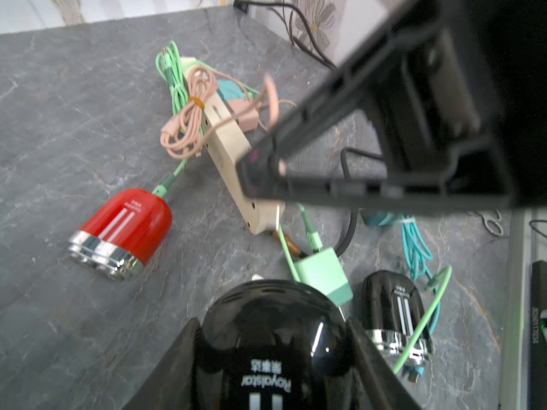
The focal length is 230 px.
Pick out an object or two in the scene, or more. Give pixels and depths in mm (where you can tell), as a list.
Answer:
- black shaver [267,312]
- bench [48,107]: 266 mm

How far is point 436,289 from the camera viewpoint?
24.5 centimetres

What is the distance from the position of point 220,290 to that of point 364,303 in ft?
0.424

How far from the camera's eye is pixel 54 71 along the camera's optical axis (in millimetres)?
299

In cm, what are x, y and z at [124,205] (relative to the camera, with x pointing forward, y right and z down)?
(18.9, -12.3, 0.0)

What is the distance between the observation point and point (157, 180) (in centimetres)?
24.7

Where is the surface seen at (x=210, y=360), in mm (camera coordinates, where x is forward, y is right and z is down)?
(70, -19, 44)

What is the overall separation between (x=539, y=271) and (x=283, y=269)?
333 millimetres

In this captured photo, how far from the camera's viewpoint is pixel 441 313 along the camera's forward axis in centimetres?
23.8

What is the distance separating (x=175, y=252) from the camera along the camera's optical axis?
0.690 ft

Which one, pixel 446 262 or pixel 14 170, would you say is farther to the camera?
pixel 446 262

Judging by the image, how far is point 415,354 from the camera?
0.597ft

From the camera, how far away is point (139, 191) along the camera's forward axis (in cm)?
20.1

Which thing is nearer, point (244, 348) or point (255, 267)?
point (244, 348)

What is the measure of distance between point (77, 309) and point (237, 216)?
0.473 feet

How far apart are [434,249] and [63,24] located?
636mm

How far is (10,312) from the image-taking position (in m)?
0.162

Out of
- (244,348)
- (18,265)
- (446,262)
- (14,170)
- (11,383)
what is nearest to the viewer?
(244,348)
